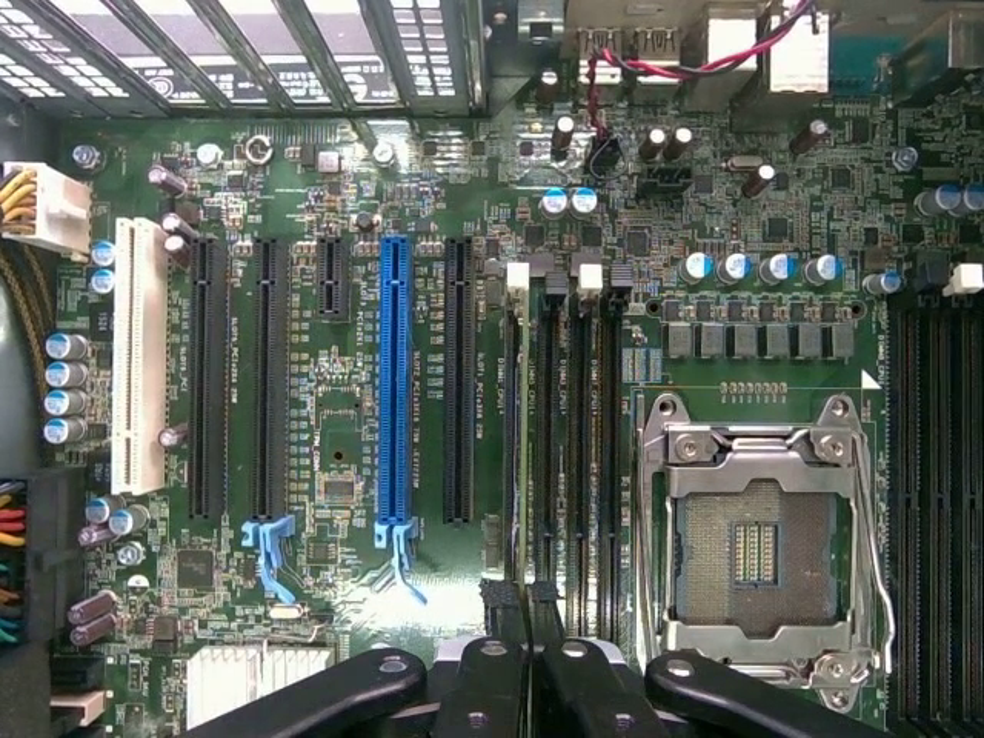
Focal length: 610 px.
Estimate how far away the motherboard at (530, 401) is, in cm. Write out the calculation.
True span ≈ 26.8 cm
Edge pixels: (86, 407), (896, 397)
Span in the image = √((896 − 86)² + (407 − 397)²) = 810 px
Depth = focal length × true span ÷ span in the image = 610 × 26.8 ÷ 810 = 20.2 cm
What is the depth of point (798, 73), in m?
0.170
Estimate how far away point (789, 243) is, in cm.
19.8
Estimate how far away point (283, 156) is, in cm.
20.1
